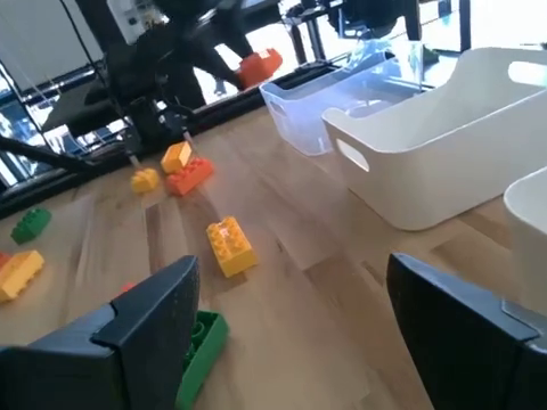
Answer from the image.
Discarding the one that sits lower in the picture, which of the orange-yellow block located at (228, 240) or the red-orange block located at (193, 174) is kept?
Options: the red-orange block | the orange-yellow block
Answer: the red-orange block
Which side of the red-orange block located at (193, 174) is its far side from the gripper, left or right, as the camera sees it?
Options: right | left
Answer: left
